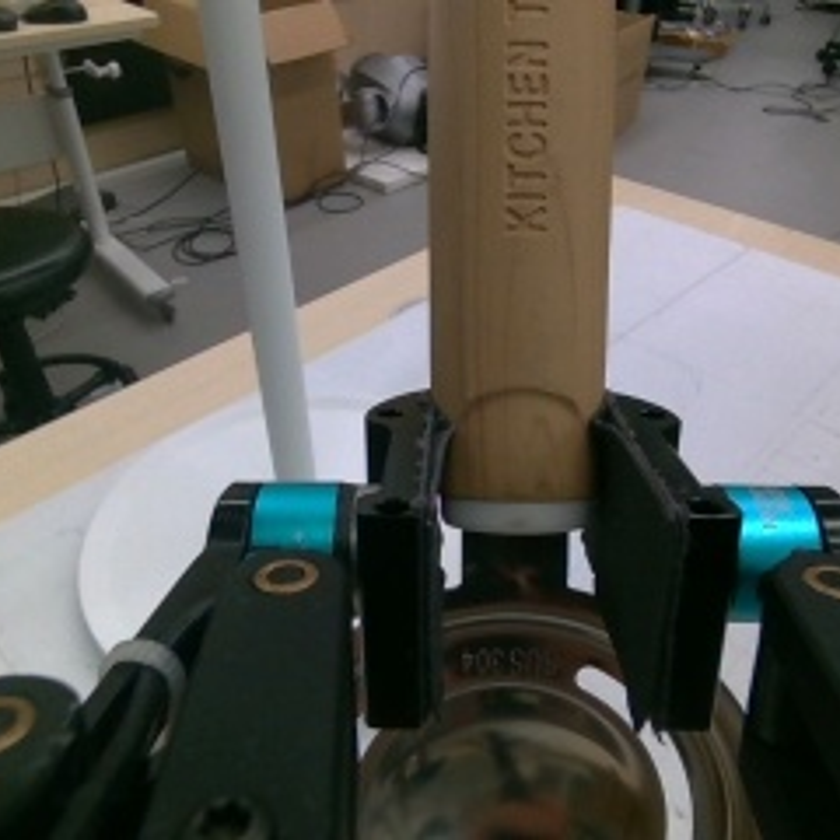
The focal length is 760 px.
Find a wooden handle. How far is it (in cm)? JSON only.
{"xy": [519, 103], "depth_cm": 9.5}
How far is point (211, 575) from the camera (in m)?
0.076
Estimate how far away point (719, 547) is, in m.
0.075
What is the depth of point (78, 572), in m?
0.340
